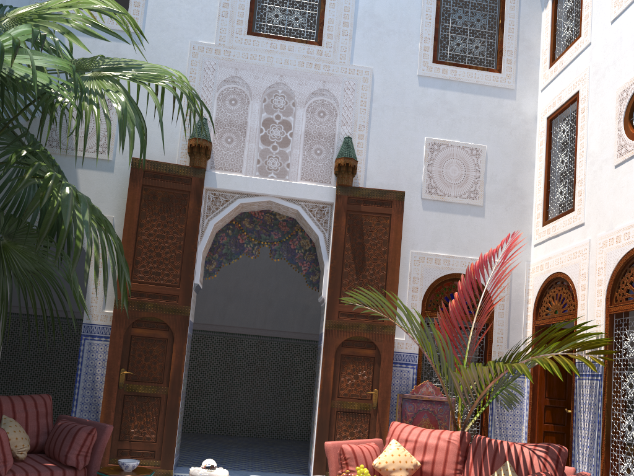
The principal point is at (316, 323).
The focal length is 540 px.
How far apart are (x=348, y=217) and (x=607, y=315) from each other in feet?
6.77

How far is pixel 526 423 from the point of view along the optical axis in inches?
179

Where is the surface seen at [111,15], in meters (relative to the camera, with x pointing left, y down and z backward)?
(1.20, -1.81, -3.18)

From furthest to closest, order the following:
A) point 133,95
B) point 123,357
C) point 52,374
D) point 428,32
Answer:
point 52,374
point 428,32
point 133,95
point 123,357

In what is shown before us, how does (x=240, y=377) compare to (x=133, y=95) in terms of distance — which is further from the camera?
(x=240, y=377)

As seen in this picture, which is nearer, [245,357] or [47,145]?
[47,145]

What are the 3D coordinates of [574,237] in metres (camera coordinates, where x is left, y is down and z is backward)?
(-1.95, -0.66, -4.12)

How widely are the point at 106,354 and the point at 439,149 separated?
3.28 meters

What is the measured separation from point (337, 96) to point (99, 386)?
310cm

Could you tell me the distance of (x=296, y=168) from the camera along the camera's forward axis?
4561mm

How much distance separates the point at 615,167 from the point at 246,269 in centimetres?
462

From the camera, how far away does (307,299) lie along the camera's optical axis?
7280mm

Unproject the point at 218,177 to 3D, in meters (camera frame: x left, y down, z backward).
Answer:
(0.81, -1.20, -4.46)

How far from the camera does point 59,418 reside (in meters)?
3.51

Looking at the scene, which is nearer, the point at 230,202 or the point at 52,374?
the point at 230,202

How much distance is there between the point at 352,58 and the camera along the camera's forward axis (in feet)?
15.5

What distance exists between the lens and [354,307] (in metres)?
4.21

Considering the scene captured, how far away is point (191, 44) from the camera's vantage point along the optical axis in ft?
14.9

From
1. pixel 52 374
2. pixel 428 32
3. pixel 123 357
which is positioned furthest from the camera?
pixel 52 374

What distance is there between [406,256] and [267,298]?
2976 mm

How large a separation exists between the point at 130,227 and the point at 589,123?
3585 mm

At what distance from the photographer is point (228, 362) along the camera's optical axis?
279 inches

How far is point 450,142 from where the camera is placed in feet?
15.6
